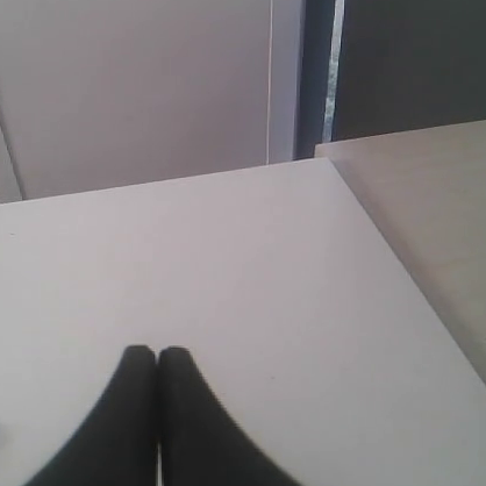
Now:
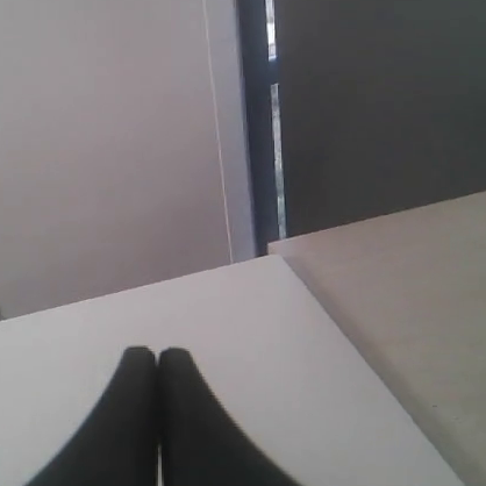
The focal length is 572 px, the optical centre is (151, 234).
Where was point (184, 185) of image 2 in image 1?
[228, 71]
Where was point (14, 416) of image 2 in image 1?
[31, 302]
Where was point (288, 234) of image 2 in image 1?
[335, 138]
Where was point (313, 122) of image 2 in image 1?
[386, 10]
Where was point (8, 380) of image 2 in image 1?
[27, 264]
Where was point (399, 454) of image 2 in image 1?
[441, 386]
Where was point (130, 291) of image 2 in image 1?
[161, 183]
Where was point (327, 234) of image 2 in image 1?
[382, 141]
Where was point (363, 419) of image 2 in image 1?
[405, 345]
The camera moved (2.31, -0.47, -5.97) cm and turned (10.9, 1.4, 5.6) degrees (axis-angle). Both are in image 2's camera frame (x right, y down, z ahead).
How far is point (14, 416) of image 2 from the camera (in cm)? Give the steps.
In image 1: (31, 302)
Lens distortion: small
Corrected for the turn = (31, 302) rotated by (-10.9, -1.4, -5.6) degrees = (24, 430)
Shift in y = 430 − 416 = 14 px
Pixels from centre = 430 − 234 = 196 px
Depth = (focal length × move down − pixels from centre × move ahead) ÷ shift = (572 × (-0.47) − 196 × (-5.97)) ÷ 14 = (-268.84 − (-1170.12)) ÷ 14 = 901.28 ÷ 14 = 64.4 cm
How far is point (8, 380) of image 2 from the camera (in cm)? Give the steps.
In image 1: (27, 264)
Lens distortion: small
Corrected for the turn = (27, 264) rotated by (-10.9, -1.4, -5.6) degrees = (17, 389)
Shift in x = 17 − 8 = 9 px, too small to triangulate
Depth by eye ≈ 68.8 cm
